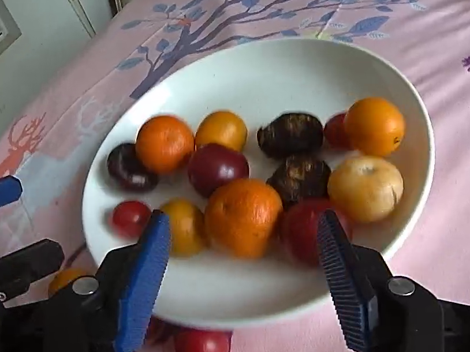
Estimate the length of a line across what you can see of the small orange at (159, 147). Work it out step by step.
Real span ≈ 4.3 cm
Edge pixels: (143, 164), (184, 123)
Span in the image = √((184 − 143)² + (164 − 123)²) = 58 px
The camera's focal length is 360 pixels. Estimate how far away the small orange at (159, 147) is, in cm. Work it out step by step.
Distance from the camera = focal length × real span ÷ span in the image = 360 × 4.3 ÷ 58 = 26.7 cm
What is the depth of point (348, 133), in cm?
21.9
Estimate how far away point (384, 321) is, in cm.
7.0
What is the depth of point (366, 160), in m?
0.196
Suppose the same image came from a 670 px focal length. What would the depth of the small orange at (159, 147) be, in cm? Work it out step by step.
Distance from the camera = focal length × real span ÷ span in the image = 670 × 4.3 ÷ 58 = 49.7 cm
